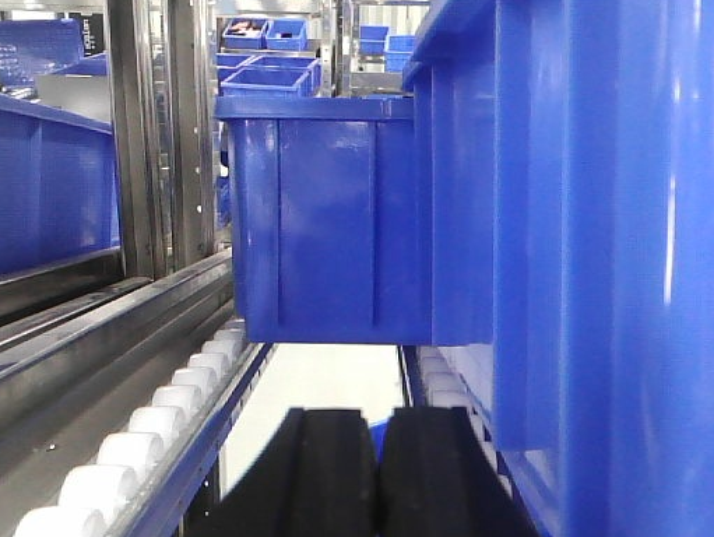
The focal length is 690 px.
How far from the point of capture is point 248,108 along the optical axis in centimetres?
48.9

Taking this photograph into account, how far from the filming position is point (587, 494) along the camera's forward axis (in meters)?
0.186

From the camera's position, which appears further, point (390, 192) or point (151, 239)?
point (151, 239)

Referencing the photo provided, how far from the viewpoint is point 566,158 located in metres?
0.172

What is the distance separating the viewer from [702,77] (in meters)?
0.134

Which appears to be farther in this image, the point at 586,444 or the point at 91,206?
the point at 91,206

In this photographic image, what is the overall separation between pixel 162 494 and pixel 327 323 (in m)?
0.212

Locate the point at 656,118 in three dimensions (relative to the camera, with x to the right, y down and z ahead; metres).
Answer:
(0.064, -0.032, 0.148)

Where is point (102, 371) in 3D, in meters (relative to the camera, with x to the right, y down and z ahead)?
(-0.165, 0.067, 0.454)

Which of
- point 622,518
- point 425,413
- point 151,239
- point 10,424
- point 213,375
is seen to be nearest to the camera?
point 425,413

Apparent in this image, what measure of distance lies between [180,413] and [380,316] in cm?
16.7

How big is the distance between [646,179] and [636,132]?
0.012 meters

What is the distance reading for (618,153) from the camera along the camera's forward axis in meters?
0.167

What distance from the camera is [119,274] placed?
0.860 meters

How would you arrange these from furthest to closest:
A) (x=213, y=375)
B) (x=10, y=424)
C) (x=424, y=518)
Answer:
(x=213, y=375), (x=10, y=424), (x=424, y=518)

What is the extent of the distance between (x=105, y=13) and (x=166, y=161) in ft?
0.599

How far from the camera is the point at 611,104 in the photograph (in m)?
0.167

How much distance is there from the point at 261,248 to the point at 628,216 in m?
0.377

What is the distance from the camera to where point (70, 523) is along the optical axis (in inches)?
11.03

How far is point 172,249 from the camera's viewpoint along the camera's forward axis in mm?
862

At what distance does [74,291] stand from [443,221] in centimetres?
50.1

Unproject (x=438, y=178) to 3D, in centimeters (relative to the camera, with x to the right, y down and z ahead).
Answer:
(4.8, -5.4, 41.0)

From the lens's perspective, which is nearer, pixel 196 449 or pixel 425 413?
pixel 425 413
